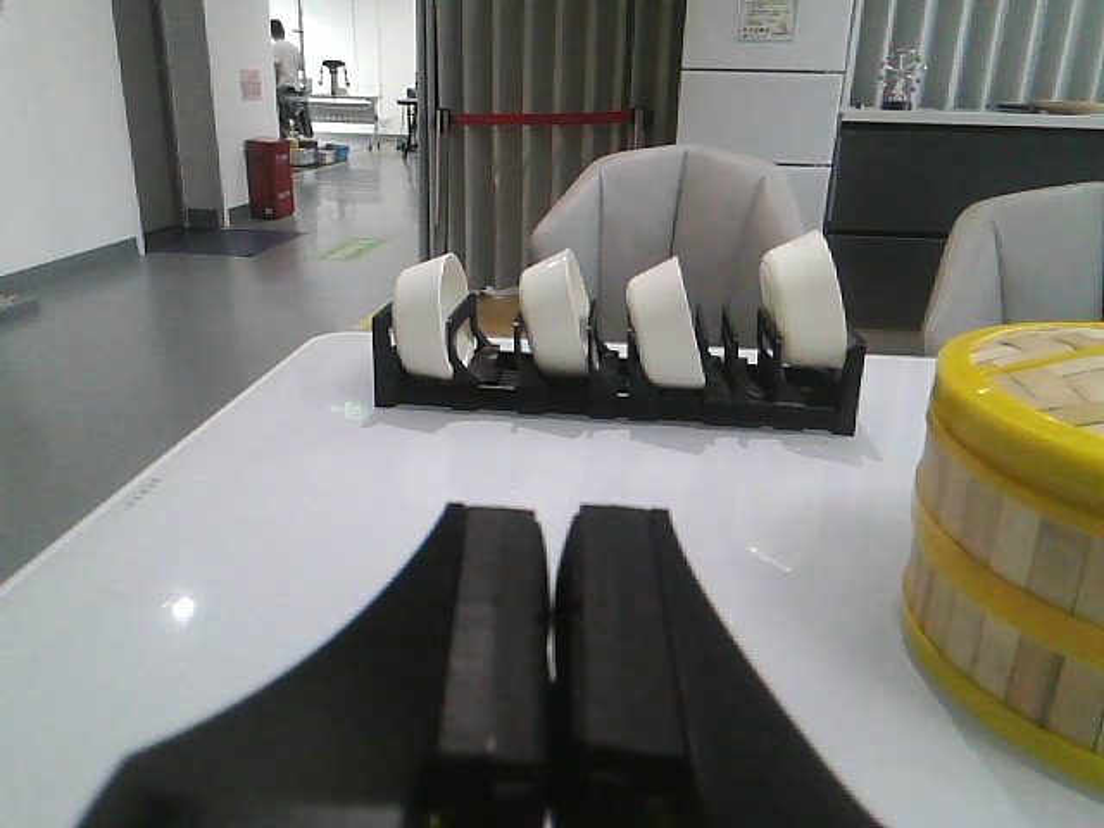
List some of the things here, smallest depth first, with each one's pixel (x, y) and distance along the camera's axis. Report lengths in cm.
1. yellow round wooden basket: [1004, 575]; 35.9 cm
2. white table: [261, 533]; 52.6 cm
3. white cup: [799, 282]; 68.0 cm
4. white cup: [659, 313]; 68.2 cm
5. white cup: [554, 302]; 70.3 cm
6. white cup: [426, 294]; 70.7 cm
7. black rack: [737, 390]; 72.2 cm
8. beige chair: [1032, 254]; 104.0 cm
9. beige chair: [718, 211]; 152.9 cm

